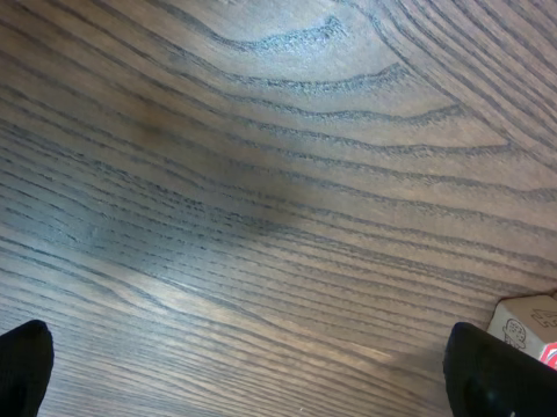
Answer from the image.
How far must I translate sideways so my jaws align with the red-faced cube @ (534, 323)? Roughly 14.4 cm right.
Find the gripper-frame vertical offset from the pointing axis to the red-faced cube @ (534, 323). Shift 5.9 cm down.
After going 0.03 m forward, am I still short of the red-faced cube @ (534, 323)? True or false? true
